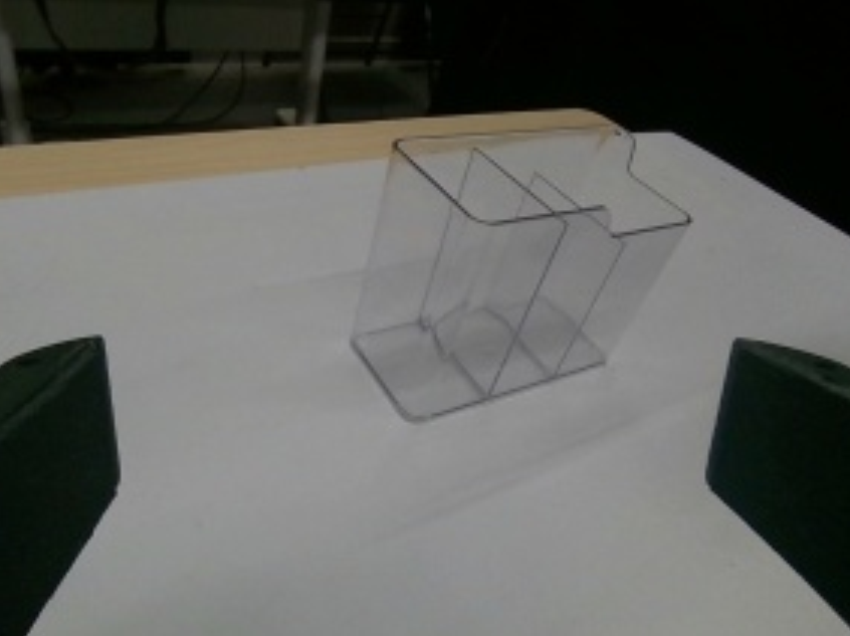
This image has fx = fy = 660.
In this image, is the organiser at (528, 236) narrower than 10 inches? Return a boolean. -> True
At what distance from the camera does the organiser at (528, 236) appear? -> 22.9 centimeters.
